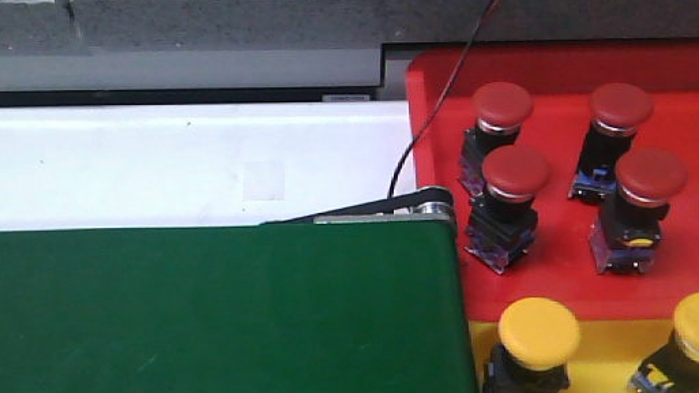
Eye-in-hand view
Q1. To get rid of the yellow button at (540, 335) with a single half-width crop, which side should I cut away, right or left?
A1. Right.

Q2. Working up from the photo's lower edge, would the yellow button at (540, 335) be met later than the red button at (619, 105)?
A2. No.

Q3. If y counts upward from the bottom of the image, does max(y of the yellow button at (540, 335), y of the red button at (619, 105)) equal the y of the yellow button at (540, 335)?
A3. No.

